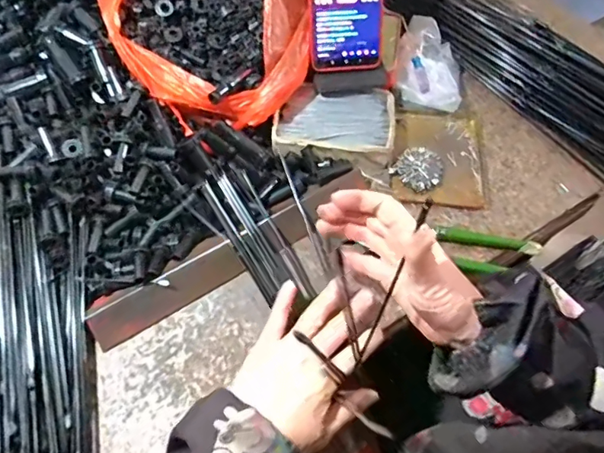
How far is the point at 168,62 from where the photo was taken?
46.3 cm

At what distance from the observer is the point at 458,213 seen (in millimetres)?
503

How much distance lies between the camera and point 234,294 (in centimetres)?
46.4

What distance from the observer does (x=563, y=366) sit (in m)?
0.334

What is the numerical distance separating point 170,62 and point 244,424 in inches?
12.98

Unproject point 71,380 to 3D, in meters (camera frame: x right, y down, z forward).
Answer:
(-0.188, 0.122, 0.414)

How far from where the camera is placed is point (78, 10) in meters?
0.504

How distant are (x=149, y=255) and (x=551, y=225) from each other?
1.329ft

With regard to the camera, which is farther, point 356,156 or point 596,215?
point 596,215

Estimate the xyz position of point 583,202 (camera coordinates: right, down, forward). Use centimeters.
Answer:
(30.2, -3.0, 52.1)

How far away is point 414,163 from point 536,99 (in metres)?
0.174

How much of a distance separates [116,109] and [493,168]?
40.7 cm

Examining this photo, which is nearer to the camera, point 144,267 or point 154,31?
point 144,267

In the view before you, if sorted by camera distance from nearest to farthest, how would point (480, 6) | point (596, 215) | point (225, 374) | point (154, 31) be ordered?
point (225, 374), point (154, 31), point (480, 6), point (596, 215)

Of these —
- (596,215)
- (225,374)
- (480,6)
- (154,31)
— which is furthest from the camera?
(596,215)

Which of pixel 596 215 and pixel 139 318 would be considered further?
pixel 596 215

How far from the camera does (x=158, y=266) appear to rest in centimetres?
44.6

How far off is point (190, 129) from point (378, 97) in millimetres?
210

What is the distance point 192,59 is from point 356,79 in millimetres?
180

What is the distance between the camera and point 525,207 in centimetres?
50.7

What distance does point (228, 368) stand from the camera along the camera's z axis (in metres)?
0.437

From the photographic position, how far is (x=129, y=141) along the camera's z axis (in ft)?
1.535

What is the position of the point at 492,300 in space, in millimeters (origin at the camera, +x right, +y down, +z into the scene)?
(122, 45, 321)
